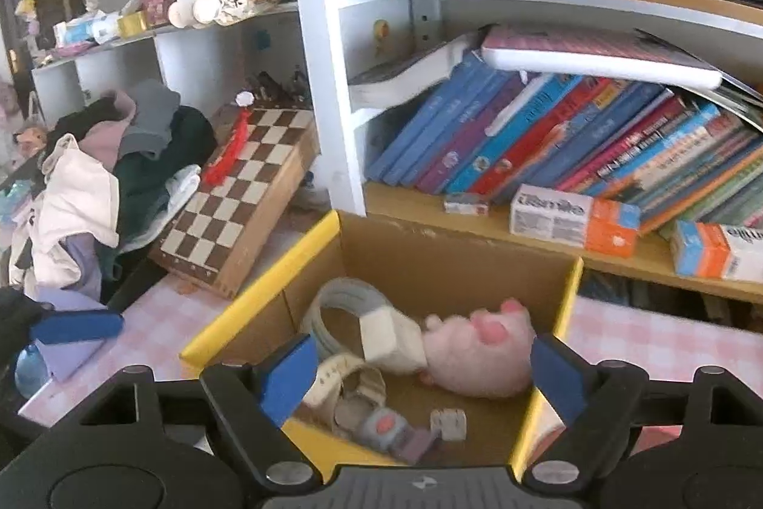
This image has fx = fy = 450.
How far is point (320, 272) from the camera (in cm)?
42.5
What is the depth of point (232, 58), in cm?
81.1
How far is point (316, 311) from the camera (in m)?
0.37
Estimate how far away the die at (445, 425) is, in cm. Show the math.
Actual size: about 2.9 cm
Endpoints: (429, 425), (467, 425)
Size in pixels = 467 - 429 = 38 px
Depth = focal length * actual size / size in pixels = 450 * 2.9 / 38 = 34.3 cm
